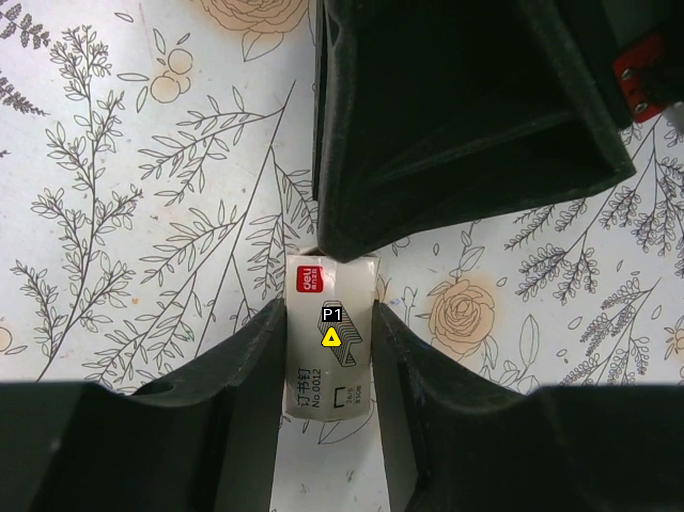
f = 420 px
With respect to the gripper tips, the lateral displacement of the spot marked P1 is 1mm to the right.
